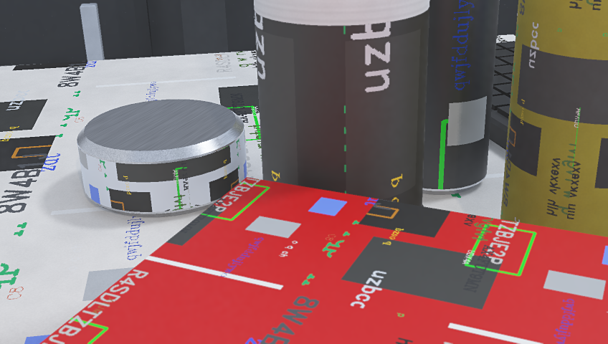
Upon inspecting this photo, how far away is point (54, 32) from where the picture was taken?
3279mm

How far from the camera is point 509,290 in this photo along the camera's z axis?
0.195 metres

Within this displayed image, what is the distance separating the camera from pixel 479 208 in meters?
0.378

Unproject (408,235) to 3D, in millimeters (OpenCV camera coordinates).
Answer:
(30, 18, 223)

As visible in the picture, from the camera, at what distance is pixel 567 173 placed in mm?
282

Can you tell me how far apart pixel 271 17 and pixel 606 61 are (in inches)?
4.48

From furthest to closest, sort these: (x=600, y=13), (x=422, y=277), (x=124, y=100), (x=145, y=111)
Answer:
(x=124, y=100)
(x=145, y=111)
(x=600, y=13)
(x=422, y=277)

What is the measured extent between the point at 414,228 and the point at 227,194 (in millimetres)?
63

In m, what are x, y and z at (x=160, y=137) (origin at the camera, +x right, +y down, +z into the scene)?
(-0.070, -0.017, 0.380)

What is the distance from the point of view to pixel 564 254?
21.0 cm

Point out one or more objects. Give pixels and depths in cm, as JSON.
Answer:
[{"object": "can", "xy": [162, 157], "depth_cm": 36.3}]

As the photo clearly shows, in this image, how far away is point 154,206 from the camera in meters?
0.371

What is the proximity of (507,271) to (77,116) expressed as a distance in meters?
0.382

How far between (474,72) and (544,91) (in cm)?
9.0

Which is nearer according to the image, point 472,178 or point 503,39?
point 472,178

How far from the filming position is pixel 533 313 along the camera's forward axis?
185 millimetres

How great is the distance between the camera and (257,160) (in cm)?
44.0
